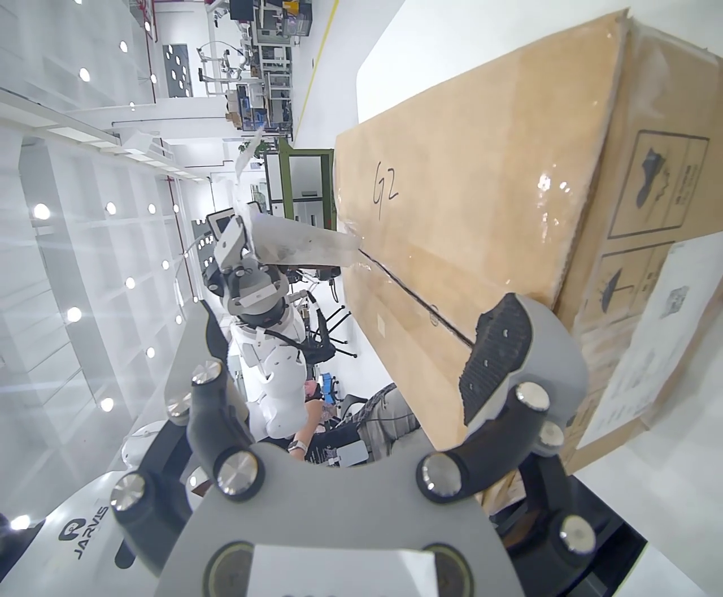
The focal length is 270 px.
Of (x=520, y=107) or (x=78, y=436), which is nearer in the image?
(x=520, y=107)

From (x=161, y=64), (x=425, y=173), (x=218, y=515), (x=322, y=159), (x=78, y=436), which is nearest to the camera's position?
(x=218, y=515)

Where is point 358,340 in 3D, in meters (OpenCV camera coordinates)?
(0.006, 0.599, 3.232)

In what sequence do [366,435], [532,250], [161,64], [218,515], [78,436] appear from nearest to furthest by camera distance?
[218,515] → [532,250] → [366,435] → [78,436] → [161,64]

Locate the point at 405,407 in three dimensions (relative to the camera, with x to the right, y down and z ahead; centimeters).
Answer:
(18.0, 44.1, 100.2)

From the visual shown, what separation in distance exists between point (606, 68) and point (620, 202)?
0.125ft

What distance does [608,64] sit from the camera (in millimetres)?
63

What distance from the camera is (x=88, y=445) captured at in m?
3.67

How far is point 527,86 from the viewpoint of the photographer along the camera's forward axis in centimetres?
8.5

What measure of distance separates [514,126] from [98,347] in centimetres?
596.5

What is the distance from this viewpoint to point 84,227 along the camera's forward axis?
13.337 feet

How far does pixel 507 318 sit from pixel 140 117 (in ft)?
22.52

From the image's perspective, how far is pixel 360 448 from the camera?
1003 mm

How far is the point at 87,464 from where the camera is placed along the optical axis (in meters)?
3.56

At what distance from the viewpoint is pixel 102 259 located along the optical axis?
14.369 feet

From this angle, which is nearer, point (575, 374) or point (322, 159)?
point (575, 374)

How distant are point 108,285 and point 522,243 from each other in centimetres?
616.8

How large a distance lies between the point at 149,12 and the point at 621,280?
27.071ft

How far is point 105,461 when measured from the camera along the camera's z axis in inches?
150.49

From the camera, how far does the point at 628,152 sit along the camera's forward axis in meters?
0.07

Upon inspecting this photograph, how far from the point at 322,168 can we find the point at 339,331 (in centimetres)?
244.7

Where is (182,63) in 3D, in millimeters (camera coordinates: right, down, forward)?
(-3501, -4522, 4954)

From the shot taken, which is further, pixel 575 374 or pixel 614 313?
pixel 614 313
